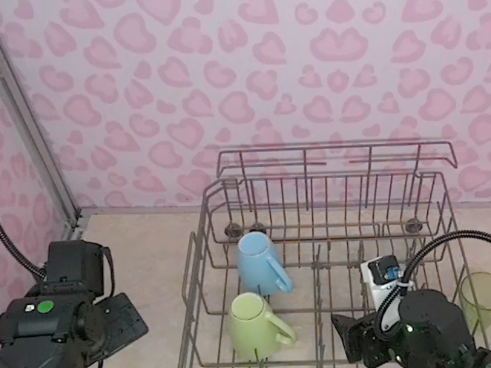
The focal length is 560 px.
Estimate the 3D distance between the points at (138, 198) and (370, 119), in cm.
53.7
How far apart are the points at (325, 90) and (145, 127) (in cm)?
36.3
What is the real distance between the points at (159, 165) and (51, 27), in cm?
32.7
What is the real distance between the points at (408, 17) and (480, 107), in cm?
24.3
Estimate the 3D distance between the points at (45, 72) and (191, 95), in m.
0.259
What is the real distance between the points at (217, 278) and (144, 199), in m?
0.286
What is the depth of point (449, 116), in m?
1.094
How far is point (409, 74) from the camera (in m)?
1.021
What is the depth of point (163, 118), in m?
1.090
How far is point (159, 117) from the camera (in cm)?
109.0
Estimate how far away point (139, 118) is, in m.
1.085
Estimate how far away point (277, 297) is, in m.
1.049
